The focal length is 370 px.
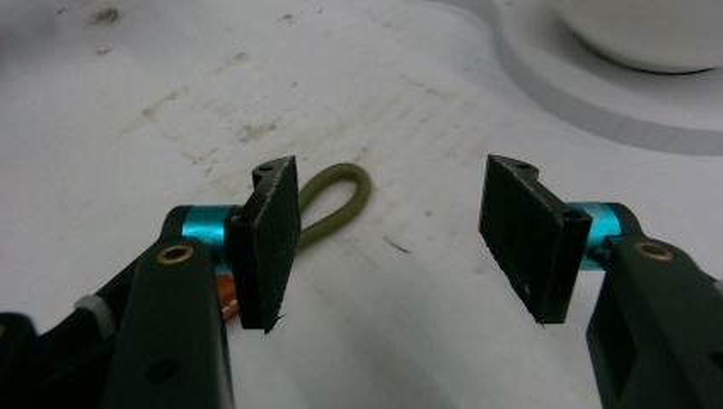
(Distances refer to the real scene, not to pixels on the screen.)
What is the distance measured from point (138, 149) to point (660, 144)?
0.857ft

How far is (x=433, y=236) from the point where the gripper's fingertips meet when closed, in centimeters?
4.8

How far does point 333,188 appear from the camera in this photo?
0.573 feet

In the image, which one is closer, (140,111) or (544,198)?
(544,198)

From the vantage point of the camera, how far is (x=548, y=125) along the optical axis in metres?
0.183

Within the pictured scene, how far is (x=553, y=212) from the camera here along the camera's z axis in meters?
0.077

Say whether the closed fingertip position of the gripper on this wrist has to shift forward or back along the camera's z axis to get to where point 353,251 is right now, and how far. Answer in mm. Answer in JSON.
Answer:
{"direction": "forward", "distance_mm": 42}

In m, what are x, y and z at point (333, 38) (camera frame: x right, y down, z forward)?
(-0.018, -0.111, 0.247)

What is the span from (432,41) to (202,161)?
0.510 feet

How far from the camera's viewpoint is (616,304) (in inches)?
2.67

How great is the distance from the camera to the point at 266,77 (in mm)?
229

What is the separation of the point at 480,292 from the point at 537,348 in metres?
0.026

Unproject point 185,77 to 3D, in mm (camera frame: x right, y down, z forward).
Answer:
(-114, -82, 240)

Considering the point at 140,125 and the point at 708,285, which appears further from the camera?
the point at 140,125

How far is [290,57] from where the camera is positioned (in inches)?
9.42

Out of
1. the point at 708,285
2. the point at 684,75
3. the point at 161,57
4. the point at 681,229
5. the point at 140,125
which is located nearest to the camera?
the point at 708,285

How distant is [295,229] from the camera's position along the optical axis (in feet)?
0.360

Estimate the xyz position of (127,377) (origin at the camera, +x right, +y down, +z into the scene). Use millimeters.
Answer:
(-30, 23, 48)

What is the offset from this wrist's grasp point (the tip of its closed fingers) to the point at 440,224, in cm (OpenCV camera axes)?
(2.5, 0.2, 4.5)

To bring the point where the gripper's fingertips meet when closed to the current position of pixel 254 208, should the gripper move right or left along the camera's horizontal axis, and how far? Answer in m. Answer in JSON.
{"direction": "left", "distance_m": 0.032}

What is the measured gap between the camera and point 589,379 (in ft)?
0.391

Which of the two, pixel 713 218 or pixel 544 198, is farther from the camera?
pixel 713 218

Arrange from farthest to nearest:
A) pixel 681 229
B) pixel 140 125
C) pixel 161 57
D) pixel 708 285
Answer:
pixel 161 57, pixel 140 125, pixel 681 229, pixel 708 285

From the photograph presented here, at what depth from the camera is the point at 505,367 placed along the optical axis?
12.4 centimetres

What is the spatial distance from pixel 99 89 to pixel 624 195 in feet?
1.004

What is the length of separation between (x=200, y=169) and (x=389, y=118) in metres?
0.102

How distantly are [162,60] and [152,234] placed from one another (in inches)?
5.75
